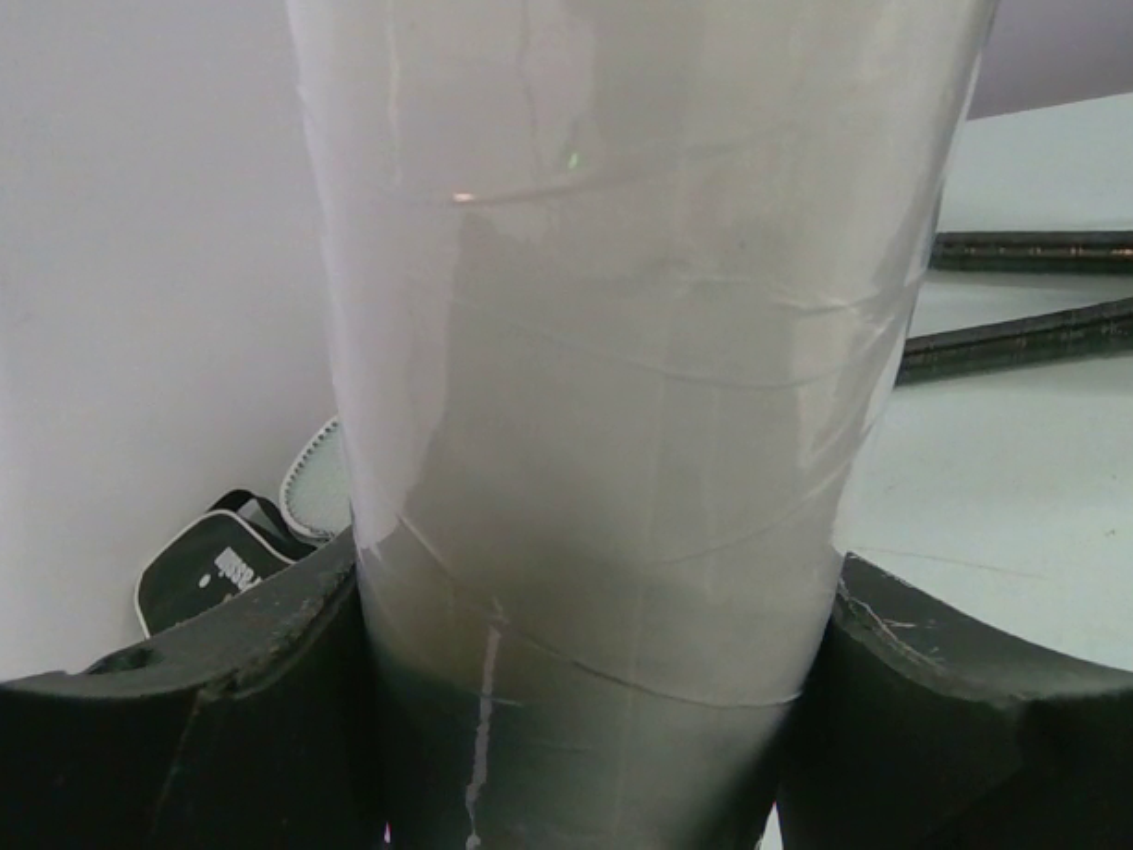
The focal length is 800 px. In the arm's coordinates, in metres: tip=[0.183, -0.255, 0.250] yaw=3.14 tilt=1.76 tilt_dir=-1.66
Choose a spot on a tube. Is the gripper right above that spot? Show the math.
Tube: at (610, 333)
Going straight down, the gripper lands: below the picture
Offset right in the picture ≈ 0.034 m
Offset up in the picture ≈ -0.058 m (measured in the arm's xy plane; from this camera angle, the point appears above the landing spot)
Picture right, in the arm's axes = (cos(yaw), sin(yaw)) = (cos(3.14), sin(3.14)) = (-1.000, 0.002)
Picture up, in the arm's axes = (-sin(yaw), cos(yaw)) = (-0.002, -1.000)
Move = offset right × picture right + offset up × picture up = 0.034 × (-1.000, 0.002) + (-0.058) × (-0.002, -1.000) = (-0.034, 0.058) m
Target = tip + move = (0.183, -0.255) + (-0.034, 0.058) = (0.149, -0.197) m
Length of the move = √((-0.034)² + 0.058²) = 0.067 m
Lined up (within 0.02 m)? 0.067 ≥ 0.02, so no
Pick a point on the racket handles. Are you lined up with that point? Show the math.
Racket handles: at (1093, 248)
Going straight down, the gripper lands: below the picture
Offset right in the picture ≈ 0.217 m
Offset up in the picture ≈ 0.307 m
Picture right, in the arm's axes = (cos(yaw), sin(yaw)) = (cos(3.14), sin(3.14)) = (-1.000, 0.002)
Picture up, in the arm's axes = (-sin(yaw), cos(yaw)) = (-0.002, -1.000)
Move = offset right × picture right + offset up × picture up = 0.217 × (-1.000, 0.002) + 0.307 × (-0.002, -1.000) = (-0.218, -0.307) m
Target = tip + move = (0.183, -0.255) + (-0.218, -0.307) = (-0.035, -0.562) m
Length of the move = √((-0.218)² + (-0.307)²) = 0.377 m
Lined up (within 0.02 m)? 0.377 ≥ 0.02, so no
